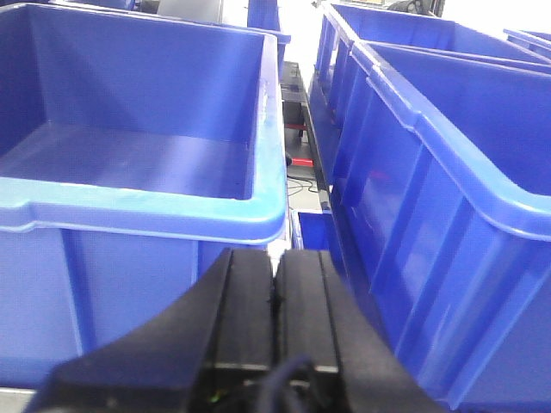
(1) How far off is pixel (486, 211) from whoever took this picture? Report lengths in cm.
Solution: ~21.6 centimetres
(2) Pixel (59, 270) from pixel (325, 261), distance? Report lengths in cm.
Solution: ~17.6 centimetres
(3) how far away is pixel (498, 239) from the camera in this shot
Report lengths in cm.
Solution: ~22.1 centimetres
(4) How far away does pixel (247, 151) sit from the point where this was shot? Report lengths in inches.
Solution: ~25.3 inches
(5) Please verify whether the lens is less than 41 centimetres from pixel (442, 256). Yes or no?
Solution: Yes
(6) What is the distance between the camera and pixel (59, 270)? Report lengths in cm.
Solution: ~23.1 centimetres
